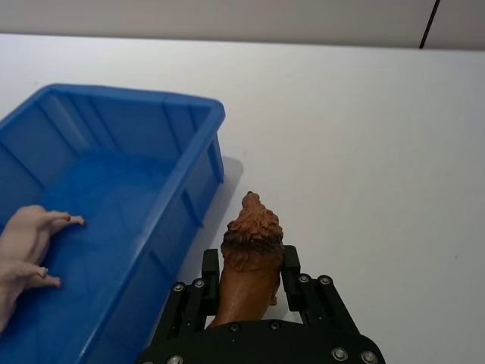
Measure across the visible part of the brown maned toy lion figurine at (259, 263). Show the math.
True size ≈ 3.0 cm
Edge pixels: (225, 258), (280, 266)
Size in the image = √((280 − 225)² + (266 − 258)²) = 56 px
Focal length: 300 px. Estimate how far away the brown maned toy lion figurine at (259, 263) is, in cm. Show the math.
Distance from the camera = focal length × true size / size in the image = 300 × 3.0 / 56 = 16.1 cm
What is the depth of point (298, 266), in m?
0.156
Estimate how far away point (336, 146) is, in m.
0.282
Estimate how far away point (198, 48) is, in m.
0.423
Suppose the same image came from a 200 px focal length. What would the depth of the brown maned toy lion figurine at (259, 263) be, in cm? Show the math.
Distance from the camera = focal length × true size / size in the image = 200 × 3.0 / 56 = 10.7 cm
